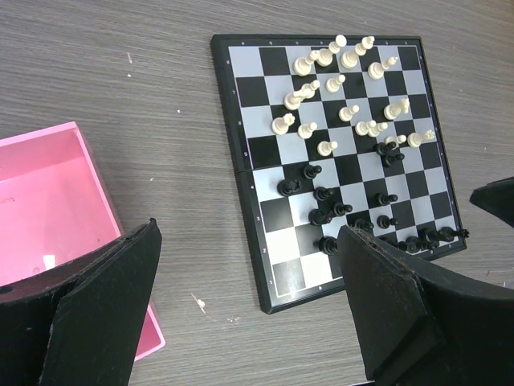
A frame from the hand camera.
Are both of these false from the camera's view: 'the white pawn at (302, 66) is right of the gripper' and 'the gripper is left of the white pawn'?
no
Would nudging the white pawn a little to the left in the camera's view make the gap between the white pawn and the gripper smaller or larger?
smaller
